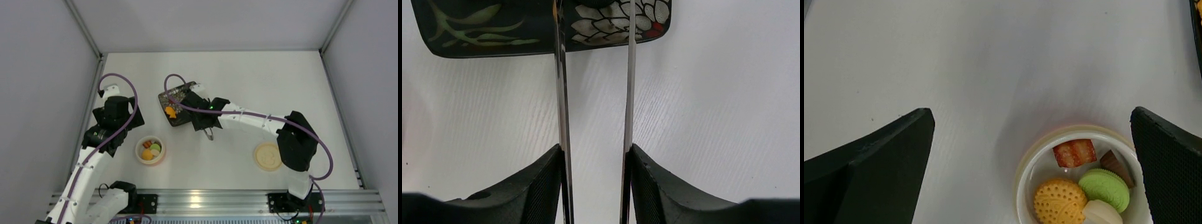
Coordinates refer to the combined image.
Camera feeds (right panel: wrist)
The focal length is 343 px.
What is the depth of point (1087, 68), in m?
0.32
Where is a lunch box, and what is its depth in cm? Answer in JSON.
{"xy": [1034, 208], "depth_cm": 29.6}
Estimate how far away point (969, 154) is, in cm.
32.2
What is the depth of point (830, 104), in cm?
32.4
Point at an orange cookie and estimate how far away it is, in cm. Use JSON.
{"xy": [1059, 203], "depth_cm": 28.7}
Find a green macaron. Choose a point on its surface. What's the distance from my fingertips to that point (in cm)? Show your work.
Where the fingertips would meet: at (1029, 116), depth ≈ 14.9 cm
Green macaron: at (1104, 186), depth ≈ 28.0 cm
Forward = object depth − fingertip depth = 28.0 − 14.9 = 13.1 cm
Right of the fingertips ≈ 6.3 cm
Down from the fingertips ≈ 7.5 cm
Straight-line distance = √(forward² + right² + down²) = √(13.1² + 6.3² + 7.5²) = 16.4 cm
